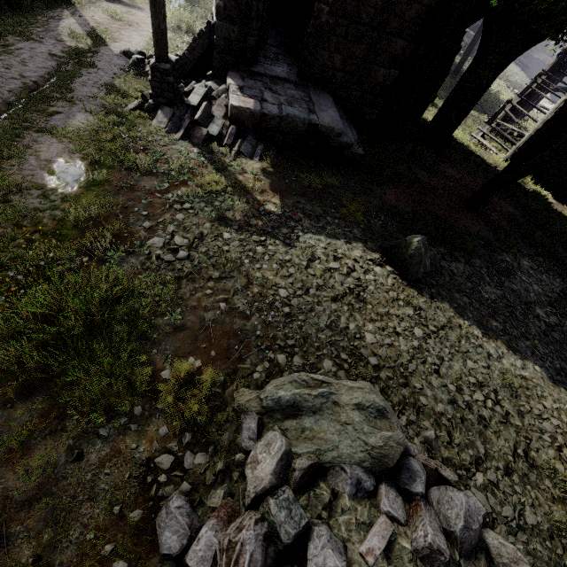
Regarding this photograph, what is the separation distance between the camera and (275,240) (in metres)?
6.27

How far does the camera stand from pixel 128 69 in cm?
904

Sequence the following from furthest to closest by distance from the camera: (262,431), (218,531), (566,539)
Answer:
(566,539) → (262,431) → (218,531)

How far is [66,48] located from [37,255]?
879cm

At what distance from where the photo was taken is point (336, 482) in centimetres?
341

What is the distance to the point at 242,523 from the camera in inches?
113

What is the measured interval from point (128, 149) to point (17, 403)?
230 inches

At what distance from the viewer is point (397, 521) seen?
3207mm

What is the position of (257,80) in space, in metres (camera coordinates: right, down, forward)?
(-0.82, -6.37, 8.88)

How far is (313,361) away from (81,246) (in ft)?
14.5

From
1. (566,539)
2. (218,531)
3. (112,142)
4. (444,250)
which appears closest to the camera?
(218,531)

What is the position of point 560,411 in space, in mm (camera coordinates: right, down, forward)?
(5627, 2602, 5762)

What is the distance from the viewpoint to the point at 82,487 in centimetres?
304

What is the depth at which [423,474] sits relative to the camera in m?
3.58

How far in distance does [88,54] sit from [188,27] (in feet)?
20.0

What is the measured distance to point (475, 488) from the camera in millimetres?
4242

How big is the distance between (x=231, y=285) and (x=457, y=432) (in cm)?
458

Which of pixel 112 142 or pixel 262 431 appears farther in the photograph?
pixel 112 142

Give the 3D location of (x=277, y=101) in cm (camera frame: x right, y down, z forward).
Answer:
(-17, -546, 851)

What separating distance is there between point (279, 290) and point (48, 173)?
5082 millimetres

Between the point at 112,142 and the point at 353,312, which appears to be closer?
the point at 353,312

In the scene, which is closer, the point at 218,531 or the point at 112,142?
the point at 218,531

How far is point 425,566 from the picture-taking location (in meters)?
3.03
